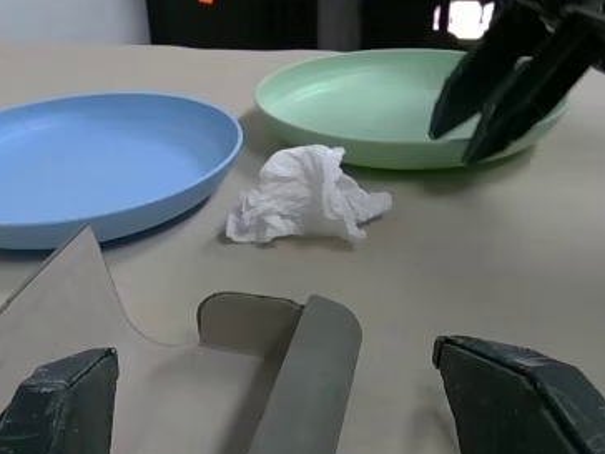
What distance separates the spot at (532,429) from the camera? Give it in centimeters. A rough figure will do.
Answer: Approximately 8 centimetres.
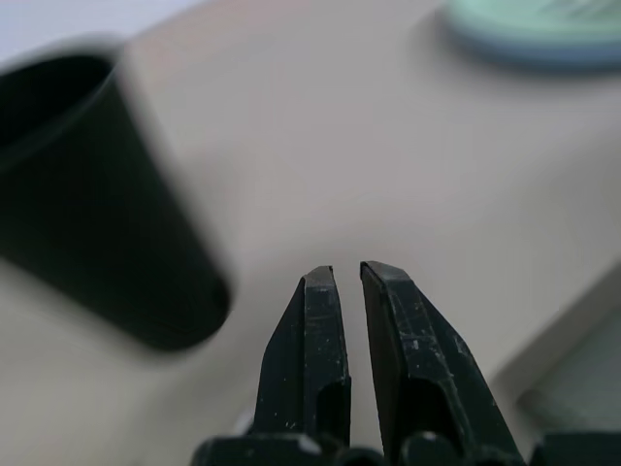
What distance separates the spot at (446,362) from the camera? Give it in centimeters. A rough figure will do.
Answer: Approximately 6 centimetres.
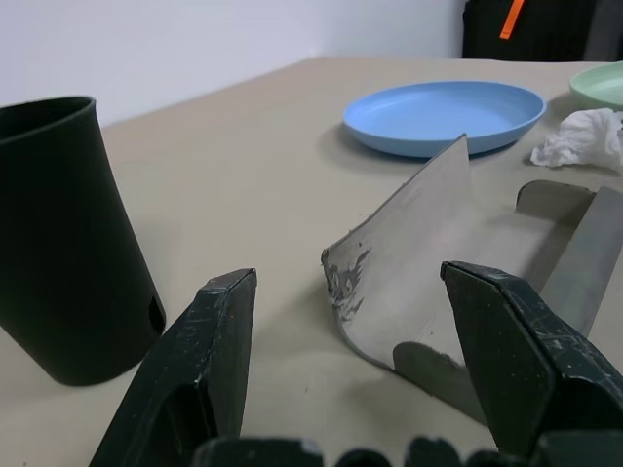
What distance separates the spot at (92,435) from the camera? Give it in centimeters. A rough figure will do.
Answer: Approximately 15 centimetres.
